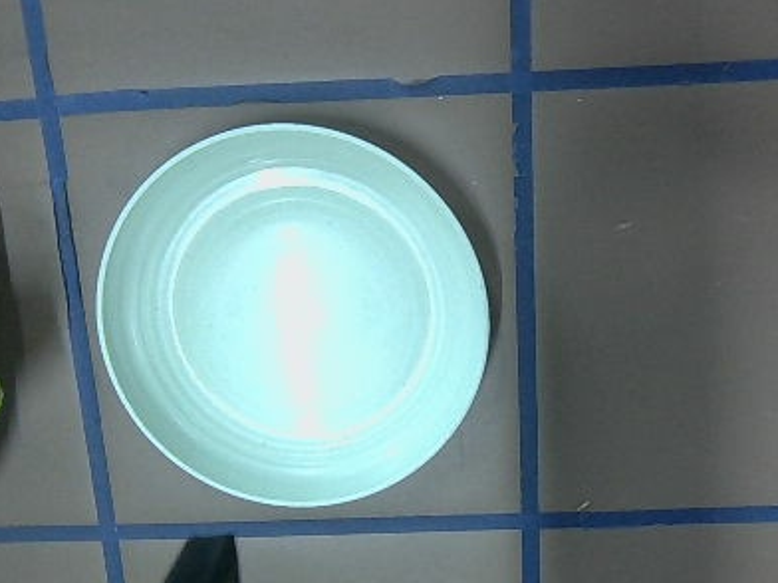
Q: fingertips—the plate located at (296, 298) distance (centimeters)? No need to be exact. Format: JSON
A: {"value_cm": 34}
